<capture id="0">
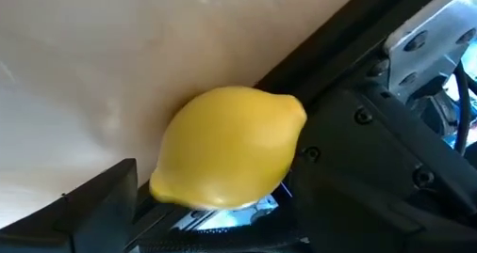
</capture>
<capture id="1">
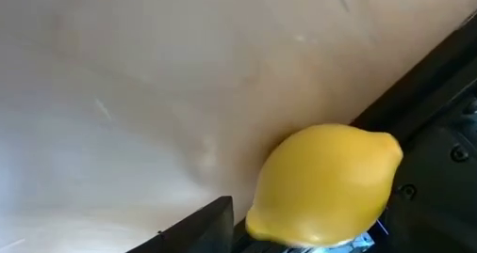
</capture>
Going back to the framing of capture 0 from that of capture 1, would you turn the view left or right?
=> Right.
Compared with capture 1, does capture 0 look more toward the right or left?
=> Right.
